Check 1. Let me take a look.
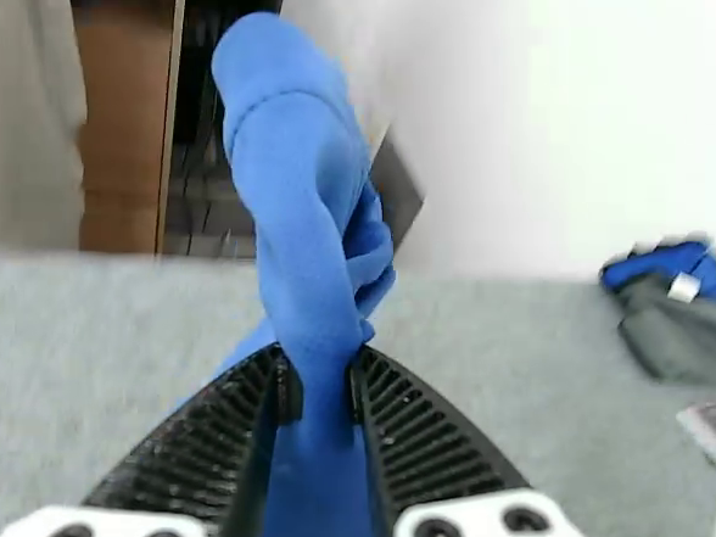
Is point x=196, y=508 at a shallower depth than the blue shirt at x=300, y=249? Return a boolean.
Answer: True
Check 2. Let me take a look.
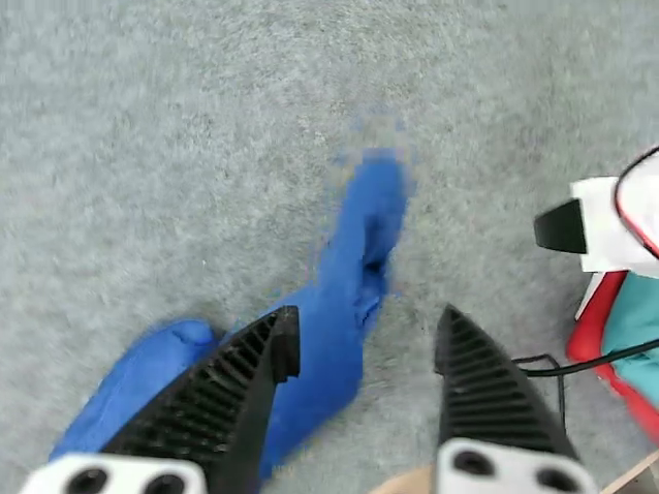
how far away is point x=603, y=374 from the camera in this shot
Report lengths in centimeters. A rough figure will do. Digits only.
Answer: 35
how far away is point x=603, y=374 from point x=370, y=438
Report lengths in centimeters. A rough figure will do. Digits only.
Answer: 18
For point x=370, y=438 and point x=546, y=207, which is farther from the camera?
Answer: point x=546, y=207
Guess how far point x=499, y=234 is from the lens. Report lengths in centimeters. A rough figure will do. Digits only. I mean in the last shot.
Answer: 38
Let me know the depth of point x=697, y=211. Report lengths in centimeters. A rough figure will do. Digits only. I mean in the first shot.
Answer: 61
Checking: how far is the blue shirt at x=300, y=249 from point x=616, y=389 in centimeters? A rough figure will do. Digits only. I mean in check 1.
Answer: 55
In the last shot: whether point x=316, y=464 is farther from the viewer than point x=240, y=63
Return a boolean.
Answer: False
